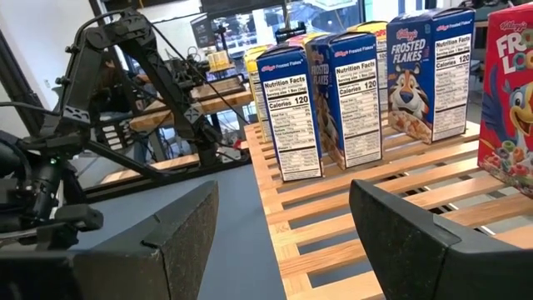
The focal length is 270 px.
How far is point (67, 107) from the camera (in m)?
0.44
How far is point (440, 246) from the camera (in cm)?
6.0
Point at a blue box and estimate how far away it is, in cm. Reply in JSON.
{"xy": [341, 53], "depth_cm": 22.8}
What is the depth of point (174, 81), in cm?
61.8
